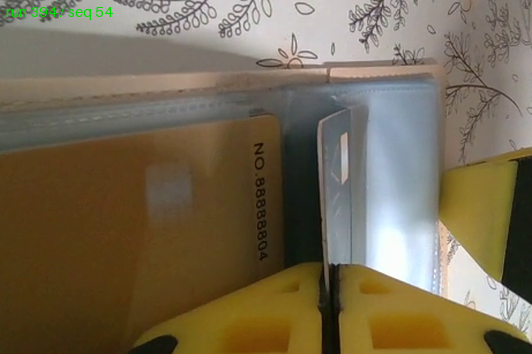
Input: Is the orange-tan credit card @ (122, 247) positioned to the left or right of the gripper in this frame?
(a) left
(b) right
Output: (a) left
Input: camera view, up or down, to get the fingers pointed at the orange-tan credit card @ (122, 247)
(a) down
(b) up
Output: (b) up
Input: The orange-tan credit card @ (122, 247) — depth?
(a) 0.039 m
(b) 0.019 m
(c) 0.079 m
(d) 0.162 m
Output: (c) 0.079 m
